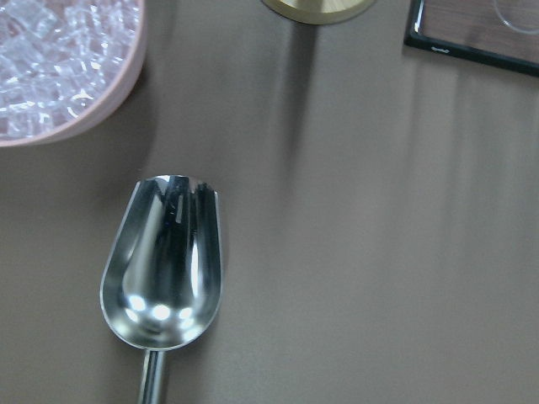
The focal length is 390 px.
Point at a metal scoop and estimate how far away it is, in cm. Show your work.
Position in the image: (164, 269)
Edge pixels: (105, 269), (217, 310)
Size in the image = sqrt((217 - 105)^2 + (310 - 269)^2) = 119 px
True size ≈ 9.9 cm
Distance from the camera = focal length * true size / size in the image = 390 * 9.9 / 119 = 32.4 cm
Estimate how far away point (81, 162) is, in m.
0.36
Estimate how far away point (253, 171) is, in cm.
36.4
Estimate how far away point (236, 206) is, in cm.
36.2
